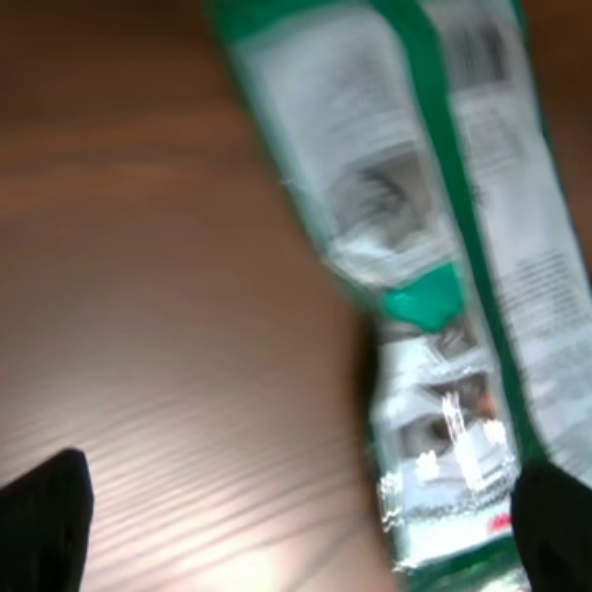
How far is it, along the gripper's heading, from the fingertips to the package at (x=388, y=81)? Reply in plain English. 160 mm ahead.
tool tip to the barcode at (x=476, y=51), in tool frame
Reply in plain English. I'd say 72 mm right, 66 mm up and 182 mm forward.
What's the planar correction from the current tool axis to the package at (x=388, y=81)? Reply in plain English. Aligning the claw with the package at (x=388, y=81) in the gripper's own frame takes 32 mm right and 56 mm up.
